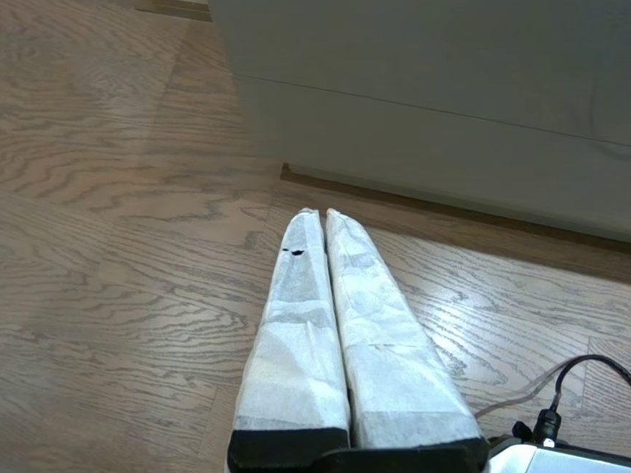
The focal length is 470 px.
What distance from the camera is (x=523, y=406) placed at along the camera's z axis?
0.839 meters

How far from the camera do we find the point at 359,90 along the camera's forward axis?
622 millimetres

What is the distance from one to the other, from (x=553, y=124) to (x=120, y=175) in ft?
2.700

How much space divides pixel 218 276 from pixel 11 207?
0.501m

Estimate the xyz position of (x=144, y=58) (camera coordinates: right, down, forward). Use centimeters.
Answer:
(-40.8, -42.2, 109.2)

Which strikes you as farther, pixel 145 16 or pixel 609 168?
pixel 145 16

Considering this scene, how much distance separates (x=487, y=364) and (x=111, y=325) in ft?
2.355

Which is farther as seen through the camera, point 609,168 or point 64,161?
point 64,161

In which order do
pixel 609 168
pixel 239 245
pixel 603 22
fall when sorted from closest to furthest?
1. pixel 603 22
2. pixel 609 168
3. pixel 239 245

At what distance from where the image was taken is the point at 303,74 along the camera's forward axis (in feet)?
2.029

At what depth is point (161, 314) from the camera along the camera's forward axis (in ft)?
2.960

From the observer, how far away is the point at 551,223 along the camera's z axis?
88.0 cm

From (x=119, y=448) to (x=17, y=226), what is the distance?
1.722ft

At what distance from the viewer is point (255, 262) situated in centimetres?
93.4

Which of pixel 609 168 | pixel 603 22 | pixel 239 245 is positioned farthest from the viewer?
pixel 239 245

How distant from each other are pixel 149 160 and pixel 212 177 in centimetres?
15.0

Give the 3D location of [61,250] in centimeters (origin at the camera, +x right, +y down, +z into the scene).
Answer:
(-53.8, 3.0, 94.8)

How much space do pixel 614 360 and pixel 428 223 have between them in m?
0.403

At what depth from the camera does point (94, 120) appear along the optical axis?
1044 millimetres

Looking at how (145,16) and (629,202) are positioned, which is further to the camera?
(145,16)

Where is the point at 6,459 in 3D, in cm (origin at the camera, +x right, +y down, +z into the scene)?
(-58.4, 42.1, 82.4)

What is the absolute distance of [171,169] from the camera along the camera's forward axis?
1.000 metres

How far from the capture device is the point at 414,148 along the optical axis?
734 millimetres
